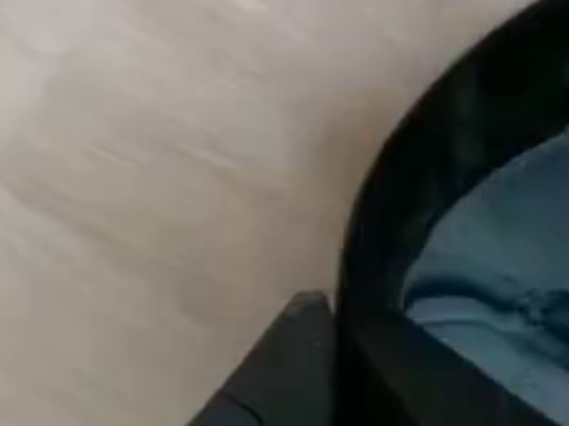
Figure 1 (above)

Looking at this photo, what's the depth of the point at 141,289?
130mm

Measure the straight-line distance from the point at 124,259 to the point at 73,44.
35mm

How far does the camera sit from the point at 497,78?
123mm

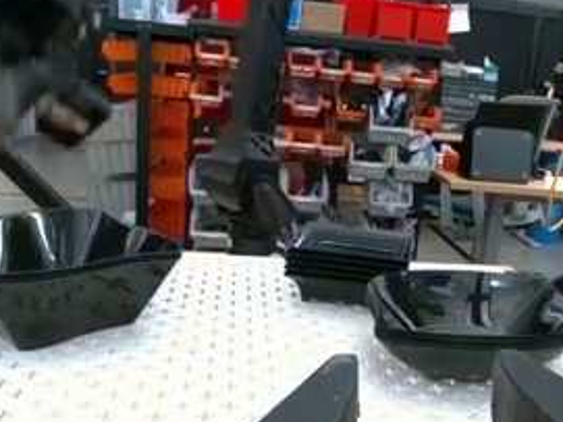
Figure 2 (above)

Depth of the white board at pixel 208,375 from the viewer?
254mm

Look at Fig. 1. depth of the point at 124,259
129mm

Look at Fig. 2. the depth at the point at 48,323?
278mm

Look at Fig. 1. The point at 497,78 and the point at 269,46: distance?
36mm

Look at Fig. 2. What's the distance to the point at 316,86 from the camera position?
2148mm

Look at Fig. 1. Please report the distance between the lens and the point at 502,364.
124mm

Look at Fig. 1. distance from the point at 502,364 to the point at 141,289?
57mm

